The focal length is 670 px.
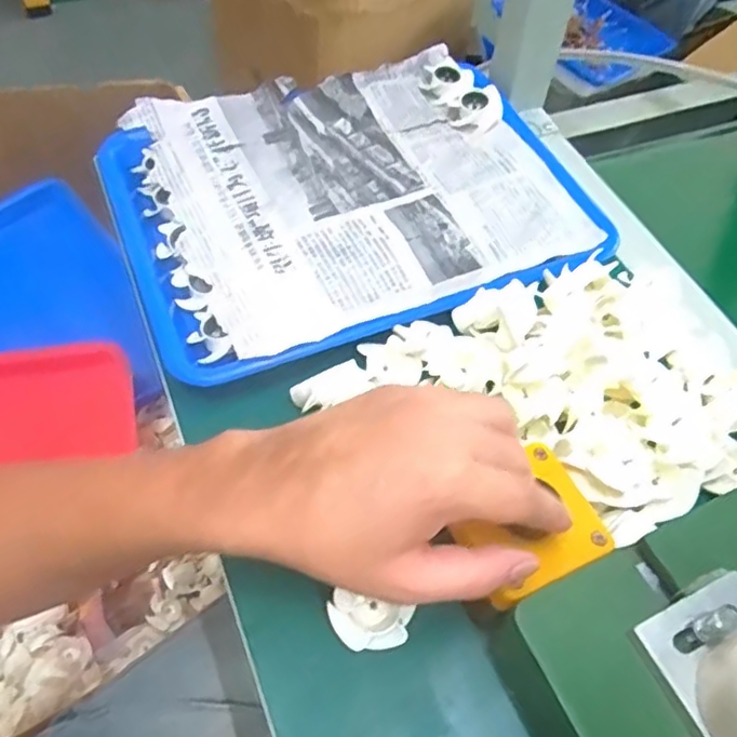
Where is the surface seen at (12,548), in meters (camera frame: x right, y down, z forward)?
(-0.157, 0.079, 0.295)

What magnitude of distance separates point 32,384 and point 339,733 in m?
0.615

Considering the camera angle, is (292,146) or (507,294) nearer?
(507,294)

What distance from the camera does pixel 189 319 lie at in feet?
1.475

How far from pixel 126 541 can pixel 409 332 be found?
0.225 metres

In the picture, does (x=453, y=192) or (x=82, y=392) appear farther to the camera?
(x=82, y=392)

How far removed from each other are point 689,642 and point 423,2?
1455mm

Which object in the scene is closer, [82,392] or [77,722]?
[77,722]

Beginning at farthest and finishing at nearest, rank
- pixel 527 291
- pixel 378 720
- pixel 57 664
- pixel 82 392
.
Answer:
pixel 82 392 > pixel 57 664 > pixel 527 291 > pixel 378 720

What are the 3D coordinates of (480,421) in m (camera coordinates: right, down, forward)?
(0.048, 0.023, 0.290)

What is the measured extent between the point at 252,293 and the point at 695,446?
0.941 feet

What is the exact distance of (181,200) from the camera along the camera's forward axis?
49.4 cm

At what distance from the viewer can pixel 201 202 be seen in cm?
49.9

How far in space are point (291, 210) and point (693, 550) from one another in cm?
34.0

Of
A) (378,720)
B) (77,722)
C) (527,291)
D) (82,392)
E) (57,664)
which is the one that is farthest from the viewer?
(82,392)

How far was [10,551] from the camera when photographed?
295 millimetres

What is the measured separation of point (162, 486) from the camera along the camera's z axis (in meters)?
0.275

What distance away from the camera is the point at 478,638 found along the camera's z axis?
1.164 feet

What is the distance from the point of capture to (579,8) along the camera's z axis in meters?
1.378

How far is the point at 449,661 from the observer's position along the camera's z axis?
349 mm

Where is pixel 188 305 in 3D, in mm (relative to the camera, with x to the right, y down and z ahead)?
(-122, -43, 453)

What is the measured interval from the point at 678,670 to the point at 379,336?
0.802 feet

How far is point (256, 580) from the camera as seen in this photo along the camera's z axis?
0.361m
